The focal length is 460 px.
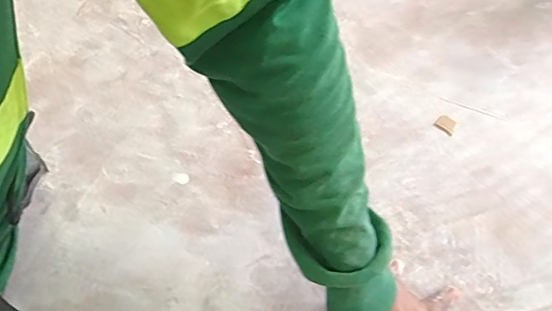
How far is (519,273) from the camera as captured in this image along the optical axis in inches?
20.48

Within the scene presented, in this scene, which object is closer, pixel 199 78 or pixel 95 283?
pixel 95 283

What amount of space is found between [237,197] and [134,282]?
0.15 m

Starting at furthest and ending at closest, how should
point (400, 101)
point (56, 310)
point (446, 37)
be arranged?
point (446, 37) > point (400, 101) > point (56, 310)

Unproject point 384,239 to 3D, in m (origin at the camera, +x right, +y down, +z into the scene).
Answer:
(0.088, 0.068, 0.374)

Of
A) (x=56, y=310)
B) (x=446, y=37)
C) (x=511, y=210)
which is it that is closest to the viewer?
(x=56, y=310)

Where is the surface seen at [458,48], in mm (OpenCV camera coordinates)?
(289, -169, 728)

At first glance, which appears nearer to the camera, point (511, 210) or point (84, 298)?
point (84, 298)

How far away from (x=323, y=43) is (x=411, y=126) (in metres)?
0.37

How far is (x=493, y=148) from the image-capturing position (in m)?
0.62

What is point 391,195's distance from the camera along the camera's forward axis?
57.7 cm

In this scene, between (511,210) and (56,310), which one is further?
(511,210)

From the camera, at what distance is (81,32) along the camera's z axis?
0.75 m

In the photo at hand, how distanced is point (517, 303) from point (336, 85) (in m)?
0.36

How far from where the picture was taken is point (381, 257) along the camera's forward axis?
0.36 meters

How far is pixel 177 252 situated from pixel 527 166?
1.513 feet

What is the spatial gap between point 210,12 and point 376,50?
0.50 m

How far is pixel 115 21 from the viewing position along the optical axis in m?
0.76

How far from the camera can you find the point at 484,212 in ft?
1.85

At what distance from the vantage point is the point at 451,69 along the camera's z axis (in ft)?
2.31

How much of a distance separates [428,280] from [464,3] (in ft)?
1.69

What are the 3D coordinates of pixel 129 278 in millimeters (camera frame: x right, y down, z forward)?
(-166, 139, 521)

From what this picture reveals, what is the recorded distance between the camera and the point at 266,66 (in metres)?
0.29
